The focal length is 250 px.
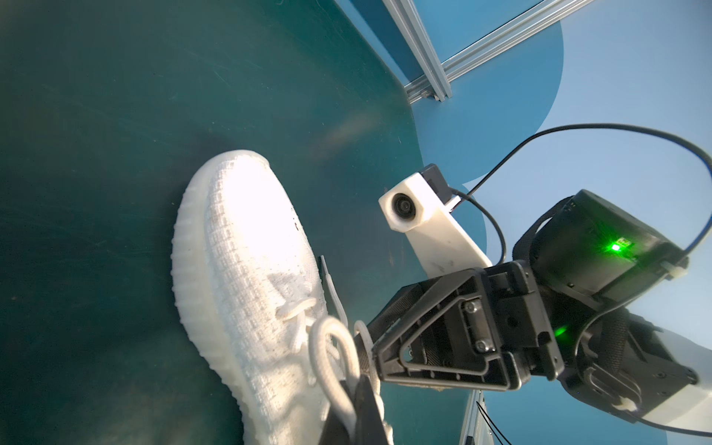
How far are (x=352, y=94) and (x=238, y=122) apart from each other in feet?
0.72

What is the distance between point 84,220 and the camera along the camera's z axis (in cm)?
10.4

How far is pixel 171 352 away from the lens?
12.0 cm

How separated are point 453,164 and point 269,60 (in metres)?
0.52

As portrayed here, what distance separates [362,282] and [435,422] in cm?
25.2

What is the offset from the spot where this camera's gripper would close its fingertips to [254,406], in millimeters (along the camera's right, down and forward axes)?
(-45, 23, 25)

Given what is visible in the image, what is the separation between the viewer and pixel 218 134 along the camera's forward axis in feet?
0.54

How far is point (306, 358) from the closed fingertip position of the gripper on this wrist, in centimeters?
4.4

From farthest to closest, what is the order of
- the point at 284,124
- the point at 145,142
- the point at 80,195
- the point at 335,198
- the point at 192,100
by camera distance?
the point at 335,198
the point at 284,124
the point at 192,100
the point at 145,142
the point at 80,195

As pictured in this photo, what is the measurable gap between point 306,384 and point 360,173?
24.5cm

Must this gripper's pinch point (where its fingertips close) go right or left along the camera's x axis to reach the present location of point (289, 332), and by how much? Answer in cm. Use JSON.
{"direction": "left", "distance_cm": 3.1}

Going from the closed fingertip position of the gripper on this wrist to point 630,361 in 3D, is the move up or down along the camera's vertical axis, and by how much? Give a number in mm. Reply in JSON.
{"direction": "down", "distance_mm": 24}

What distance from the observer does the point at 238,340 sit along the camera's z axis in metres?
0.12

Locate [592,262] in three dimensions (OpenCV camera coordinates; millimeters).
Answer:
(148, 12, 152)

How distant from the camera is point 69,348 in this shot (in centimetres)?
9.4

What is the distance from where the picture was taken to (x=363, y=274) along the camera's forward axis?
0.28 metres

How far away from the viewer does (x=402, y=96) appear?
1.867 feet

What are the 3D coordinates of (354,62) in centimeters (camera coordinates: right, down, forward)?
(0.5, -25.4, 37.6)

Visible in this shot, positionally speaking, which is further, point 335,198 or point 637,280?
point 335,198

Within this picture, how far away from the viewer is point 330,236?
24.3 cm

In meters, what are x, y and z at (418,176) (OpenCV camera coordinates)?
(0.047, -0.042, 0.174)

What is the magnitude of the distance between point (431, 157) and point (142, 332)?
65.9cm

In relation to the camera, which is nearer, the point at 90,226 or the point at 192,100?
the point at 90,226

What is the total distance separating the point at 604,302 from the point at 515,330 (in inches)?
2.66

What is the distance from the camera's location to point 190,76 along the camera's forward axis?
155 millimetres

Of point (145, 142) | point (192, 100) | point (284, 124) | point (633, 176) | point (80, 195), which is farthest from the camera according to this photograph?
point (633, 176)

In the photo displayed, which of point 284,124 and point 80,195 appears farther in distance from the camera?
point 284,124
